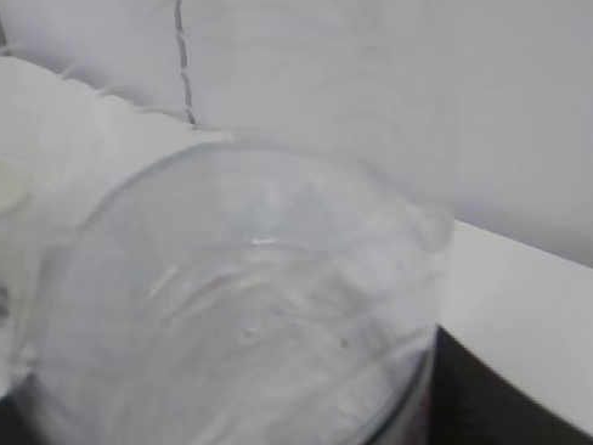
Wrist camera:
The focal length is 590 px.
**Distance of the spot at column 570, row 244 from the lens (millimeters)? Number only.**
360

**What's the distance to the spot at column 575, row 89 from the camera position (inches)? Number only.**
12.3

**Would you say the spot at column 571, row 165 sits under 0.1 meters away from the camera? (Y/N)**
N

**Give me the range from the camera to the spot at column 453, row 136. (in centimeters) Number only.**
37.1

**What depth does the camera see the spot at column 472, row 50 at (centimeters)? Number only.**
33.6

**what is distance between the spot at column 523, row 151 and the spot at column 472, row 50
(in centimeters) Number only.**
6.4

